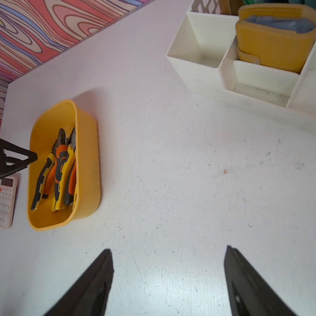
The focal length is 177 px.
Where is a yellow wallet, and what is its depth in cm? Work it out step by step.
Location: (274, 41)
Edge pixels: (235, 25), (314, 41)
Size in pixels = sqrt((314 - 235)**2 + (41 - 25)**2) = 81 px
True size ~ 7.4 cm
Depth = focal length * true size / size in pixels = 177 * 7.4 / 81 = 16.2 cm
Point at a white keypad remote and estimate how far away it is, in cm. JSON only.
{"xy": [5, 202], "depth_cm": 51.4}
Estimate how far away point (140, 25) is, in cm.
41.5
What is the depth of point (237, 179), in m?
0.264
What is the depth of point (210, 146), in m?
0.289
